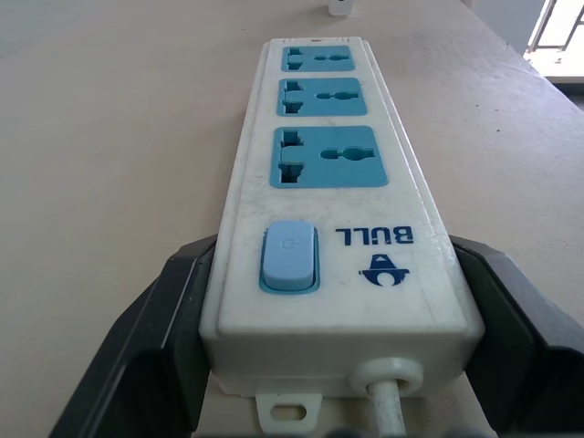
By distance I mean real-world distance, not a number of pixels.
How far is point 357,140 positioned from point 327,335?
0.07m

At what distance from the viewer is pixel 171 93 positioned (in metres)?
0.22

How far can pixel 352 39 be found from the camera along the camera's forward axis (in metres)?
0.19

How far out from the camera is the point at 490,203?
0.471 feet

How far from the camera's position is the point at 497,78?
8.85 inches

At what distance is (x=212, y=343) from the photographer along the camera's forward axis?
7.1 cm

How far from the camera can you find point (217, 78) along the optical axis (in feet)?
0.78

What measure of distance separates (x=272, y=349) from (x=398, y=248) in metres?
0.04

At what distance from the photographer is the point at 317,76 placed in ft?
0.51

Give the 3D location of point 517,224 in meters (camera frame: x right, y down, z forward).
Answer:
(0.085, 0.001, 0.135)

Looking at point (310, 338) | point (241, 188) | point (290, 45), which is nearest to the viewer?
point (310, 338)

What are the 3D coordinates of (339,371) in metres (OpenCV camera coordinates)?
(0.011, 0.034, 0.080)

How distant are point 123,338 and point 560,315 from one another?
0.08 m

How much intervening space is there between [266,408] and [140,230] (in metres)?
0.08

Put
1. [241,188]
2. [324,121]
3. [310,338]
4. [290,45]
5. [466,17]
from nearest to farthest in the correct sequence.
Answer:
1. [310,338]
2. [241,188]
3. [324,121]
4. [290,45]
5. [466,17]

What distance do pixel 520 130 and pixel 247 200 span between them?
0.16 metres

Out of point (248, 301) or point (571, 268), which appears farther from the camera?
point (571, 268)

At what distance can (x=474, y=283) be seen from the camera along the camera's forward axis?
76 millimetres

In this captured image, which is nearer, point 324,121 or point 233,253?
point 233,253

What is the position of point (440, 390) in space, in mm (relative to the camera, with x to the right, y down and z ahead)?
(36, 41, 86)

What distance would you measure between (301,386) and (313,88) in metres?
0.11

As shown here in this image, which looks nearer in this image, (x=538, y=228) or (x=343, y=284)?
(x=343, y=284)

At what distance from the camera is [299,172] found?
110 mm
